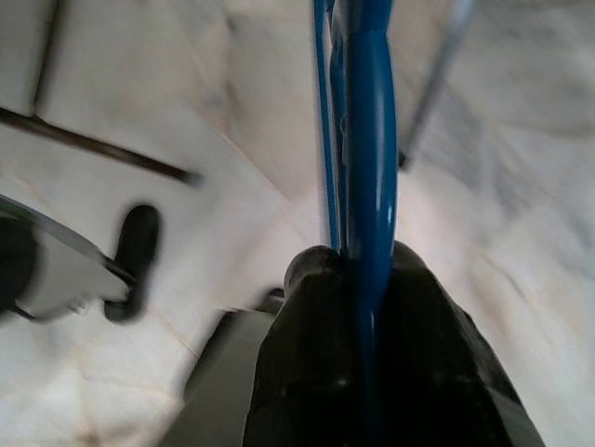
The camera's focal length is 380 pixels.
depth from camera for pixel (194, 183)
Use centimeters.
61.4 centimeters
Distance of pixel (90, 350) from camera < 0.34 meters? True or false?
False
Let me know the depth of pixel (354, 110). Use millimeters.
70 millimeters
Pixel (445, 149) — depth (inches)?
24.9 inches
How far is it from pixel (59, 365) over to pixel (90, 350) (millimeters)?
62 millimeters
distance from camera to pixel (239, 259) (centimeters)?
61.9 centimeters
